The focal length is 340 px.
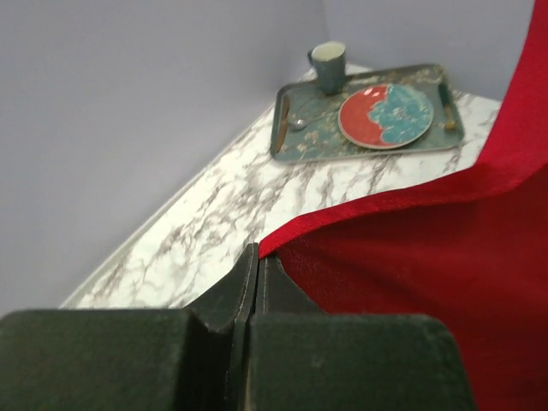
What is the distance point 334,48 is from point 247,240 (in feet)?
1.77

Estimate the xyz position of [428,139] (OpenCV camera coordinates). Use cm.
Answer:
(34.6, -16.0, 75.9)

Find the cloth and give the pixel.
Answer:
(411,257)

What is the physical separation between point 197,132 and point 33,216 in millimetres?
388

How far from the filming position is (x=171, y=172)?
0.82m

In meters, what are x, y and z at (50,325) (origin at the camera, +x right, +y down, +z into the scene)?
(-0.022, 0.011, 0.033)

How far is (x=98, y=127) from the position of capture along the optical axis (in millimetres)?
646

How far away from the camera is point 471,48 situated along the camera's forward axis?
78.6cm

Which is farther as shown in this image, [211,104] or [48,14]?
[211,104]

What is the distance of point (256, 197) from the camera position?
31.08 inches

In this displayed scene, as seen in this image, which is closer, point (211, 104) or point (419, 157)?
point (419, 157)

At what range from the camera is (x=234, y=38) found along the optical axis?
30.79 inches

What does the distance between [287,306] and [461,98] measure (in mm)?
909

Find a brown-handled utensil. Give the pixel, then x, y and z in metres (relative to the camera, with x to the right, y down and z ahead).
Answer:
[284, 120], at (0.023, -0.241, 0.905)

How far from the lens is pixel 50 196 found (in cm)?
63.7

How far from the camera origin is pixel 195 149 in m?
0.85

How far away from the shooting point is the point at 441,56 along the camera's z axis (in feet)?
2.77

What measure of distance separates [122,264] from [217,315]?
0.79 meters
